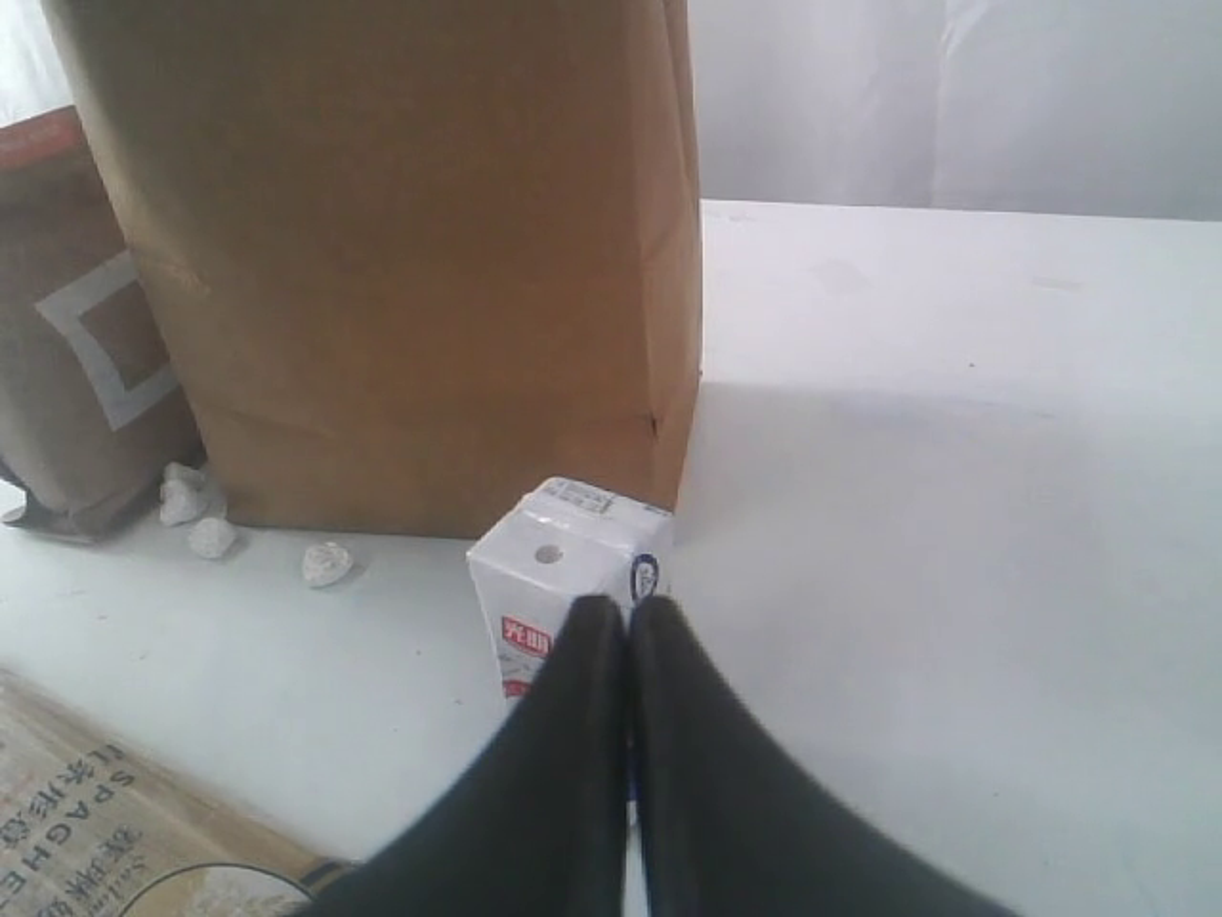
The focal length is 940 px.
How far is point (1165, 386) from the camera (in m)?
0.478
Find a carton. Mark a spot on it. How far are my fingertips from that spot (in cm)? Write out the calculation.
Where the fingertips would meet: at (604, 666), depth ≈ 12.0 cm
Carton: at (556, 575), depth ≈ 26.4 cm
Ahead = object depth - fingertip depth = 26.4 - 12.0 = 14.4 cm
Right of the fingertips ≈ -1.4 cm
Down from the fingertips ≈ 1.3 cm
Distance = √(ahead² + right² + down²) = √(14.4² + (-1.4)² + 1.3²) = 14.5 cm
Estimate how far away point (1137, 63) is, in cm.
66.2
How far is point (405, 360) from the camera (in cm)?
35.7
